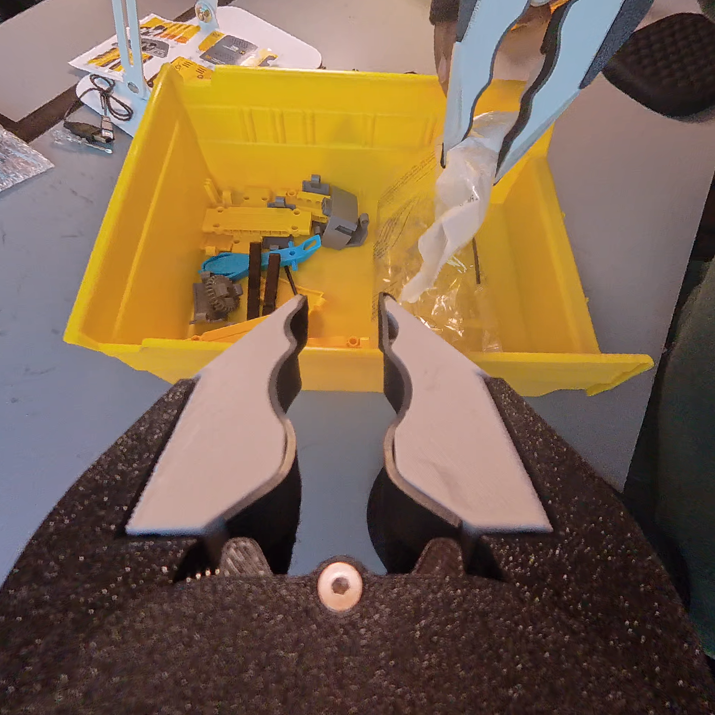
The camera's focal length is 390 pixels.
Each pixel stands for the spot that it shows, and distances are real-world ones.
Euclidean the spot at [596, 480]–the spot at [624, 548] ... 1.3 centimetres
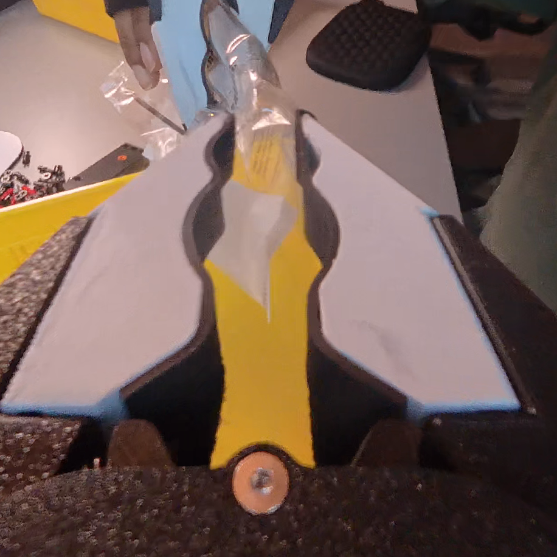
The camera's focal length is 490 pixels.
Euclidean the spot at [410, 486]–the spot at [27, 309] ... 6.0 centimetres
